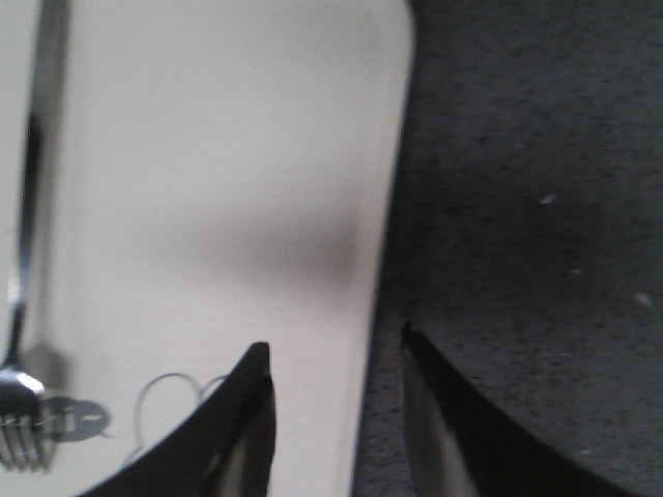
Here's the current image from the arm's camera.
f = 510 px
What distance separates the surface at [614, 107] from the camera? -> Approx. 20 centimetres
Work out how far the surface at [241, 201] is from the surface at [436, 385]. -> Approx. 13 centimetres
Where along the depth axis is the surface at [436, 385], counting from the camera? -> Approx. 9 centimetres
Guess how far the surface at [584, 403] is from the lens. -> Approx. 21 centimetres
